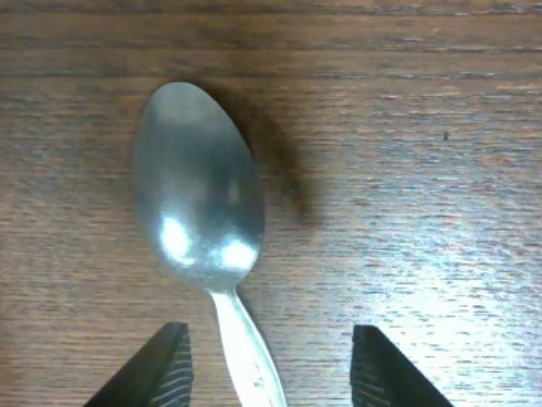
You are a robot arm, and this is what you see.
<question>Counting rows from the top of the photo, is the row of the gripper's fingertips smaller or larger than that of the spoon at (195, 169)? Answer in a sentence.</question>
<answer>The row number is larger for the gripper's fingertips.</answer>
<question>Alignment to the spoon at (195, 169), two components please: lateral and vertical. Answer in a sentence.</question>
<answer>Getting the TCP in line with the spoon at (195, 169) takes 0.014 meters to the left and 0.030 meters up.</answer>
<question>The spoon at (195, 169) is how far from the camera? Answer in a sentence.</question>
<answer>Seen from the camera, the spoon at (195, 169) lies at a depth of 0.099 meters.</answer>
